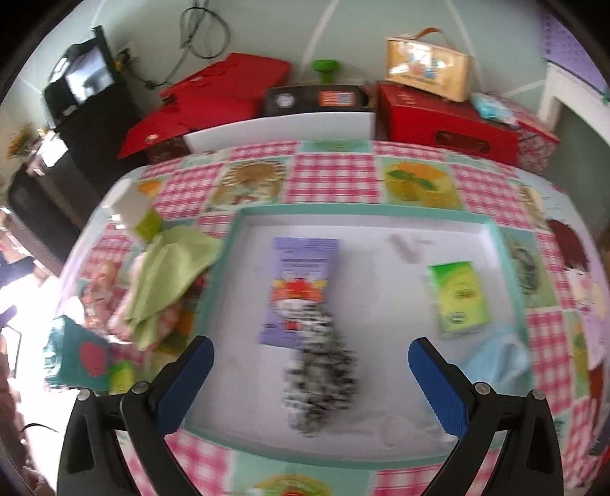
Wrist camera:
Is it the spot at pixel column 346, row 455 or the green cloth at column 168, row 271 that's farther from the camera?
The green cloth at column 168, row 271 lies farther out.
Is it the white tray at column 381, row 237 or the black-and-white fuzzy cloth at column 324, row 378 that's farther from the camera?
The white tray lies farther out.
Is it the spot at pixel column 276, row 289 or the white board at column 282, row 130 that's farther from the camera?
The white board at column 282, row 130 lies farther out.
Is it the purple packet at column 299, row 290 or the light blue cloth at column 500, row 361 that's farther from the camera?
The purple packet lies farther out.
